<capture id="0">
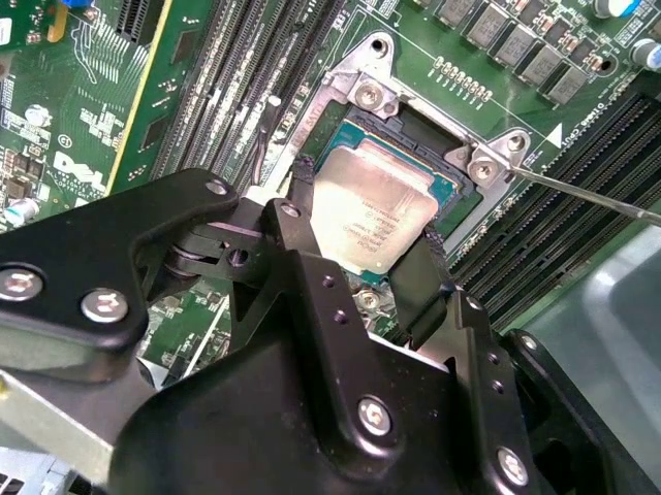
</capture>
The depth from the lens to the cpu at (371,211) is 14 cm.
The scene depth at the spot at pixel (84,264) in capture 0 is 7 cm.
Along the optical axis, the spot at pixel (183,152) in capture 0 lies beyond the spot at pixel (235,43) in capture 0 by 2 cm.
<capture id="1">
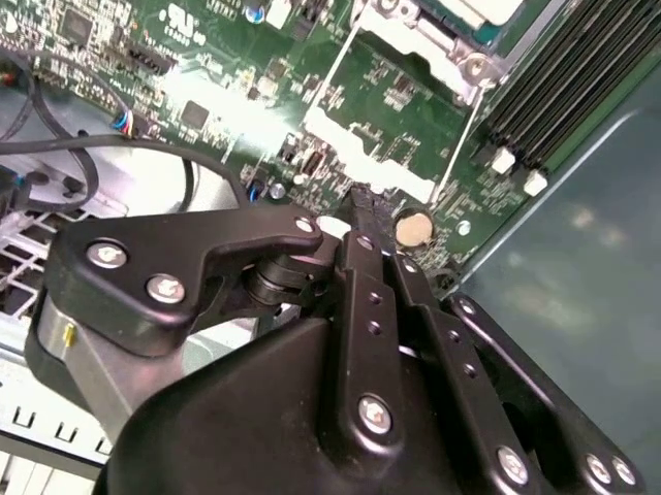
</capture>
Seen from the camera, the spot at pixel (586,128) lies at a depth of 19 cm.
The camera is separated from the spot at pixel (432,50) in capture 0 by 12 cm.
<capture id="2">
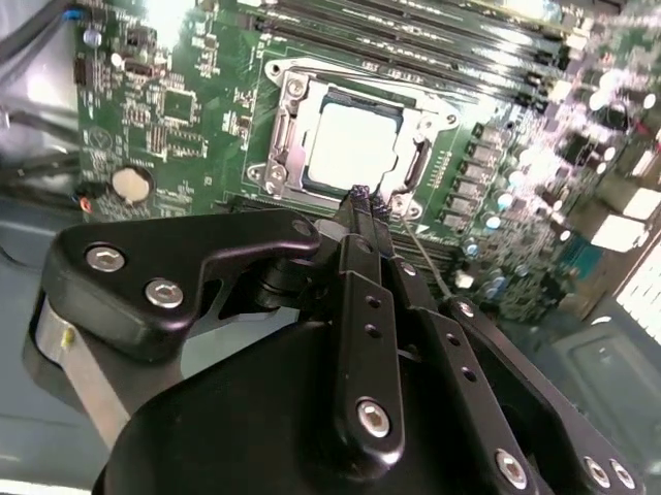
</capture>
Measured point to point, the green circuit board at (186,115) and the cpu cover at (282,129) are 5 cm apart.
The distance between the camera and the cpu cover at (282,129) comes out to 21 cm.
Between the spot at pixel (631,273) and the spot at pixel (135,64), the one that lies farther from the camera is the spot at pixel (631,273).
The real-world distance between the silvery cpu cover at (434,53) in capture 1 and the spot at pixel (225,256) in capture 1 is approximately 13 cm.
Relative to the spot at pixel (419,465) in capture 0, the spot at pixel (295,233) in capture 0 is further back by 4 cm.
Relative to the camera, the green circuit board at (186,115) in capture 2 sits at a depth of 21 cm.
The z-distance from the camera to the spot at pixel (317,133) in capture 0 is 14 cm.
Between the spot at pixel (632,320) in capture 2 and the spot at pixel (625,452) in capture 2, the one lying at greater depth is the spot at pixel (632,320) in capture 2.
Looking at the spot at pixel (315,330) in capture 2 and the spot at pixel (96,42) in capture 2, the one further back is the spot at pixel (96,42) in capture 2.
